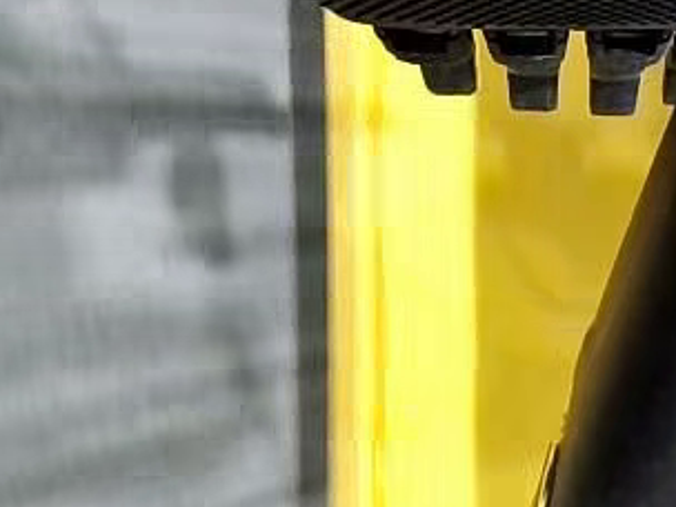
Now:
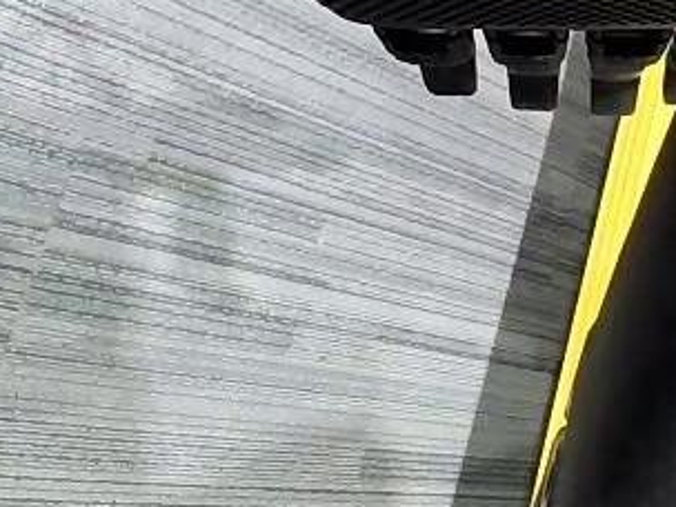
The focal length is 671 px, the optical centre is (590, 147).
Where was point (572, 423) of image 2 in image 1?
on the gripper
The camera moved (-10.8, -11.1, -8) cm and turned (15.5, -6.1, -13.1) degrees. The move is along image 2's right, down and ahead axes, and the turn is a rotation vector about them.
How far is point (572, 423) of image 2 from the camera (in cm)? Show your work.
Same point in image 1: it moves with the camera, so can't triangulate
Estimated depth ≈ 8.7 cm
